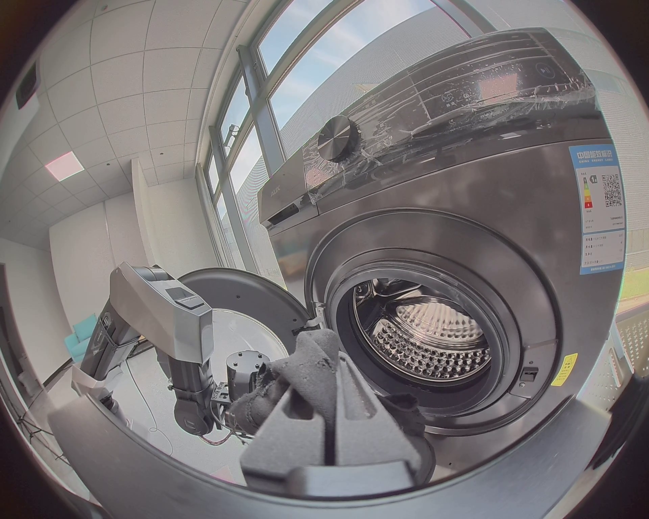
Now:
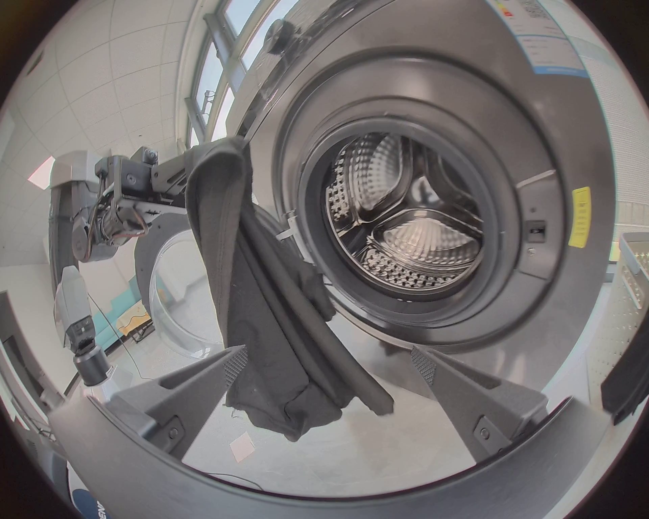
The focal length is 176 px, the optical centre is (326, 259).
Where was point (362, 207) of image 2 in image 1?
[380, 283]
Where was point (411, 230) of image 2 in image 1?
[423, 308]
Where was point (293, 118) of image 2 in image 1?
[341, 232]
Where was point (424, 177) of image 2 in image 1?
hidden
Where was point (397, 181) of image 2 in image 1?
hidden
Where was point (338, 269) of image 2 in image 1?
[357, 355]
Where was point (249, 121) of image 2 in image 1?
[289, 211]
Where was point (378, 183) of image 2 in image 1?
hidden
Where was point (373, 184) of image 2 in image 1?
hidden
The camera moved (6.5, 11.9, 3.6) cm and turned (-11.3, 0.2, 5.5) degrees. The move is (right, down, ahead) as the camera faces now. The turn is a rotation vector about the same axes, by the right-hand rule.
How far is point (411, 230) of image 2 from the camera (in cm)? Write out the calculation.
Same point in image 1: (423, 308)
Lens distortion: too large to triangulate
Depth by eye: about 50.5 cm
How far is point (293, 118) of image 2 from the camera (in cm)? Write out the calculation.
Same point in image 1: (341, 232)
Lens distortion: too large to triangulate
Depth by eye: about 22.1 cm
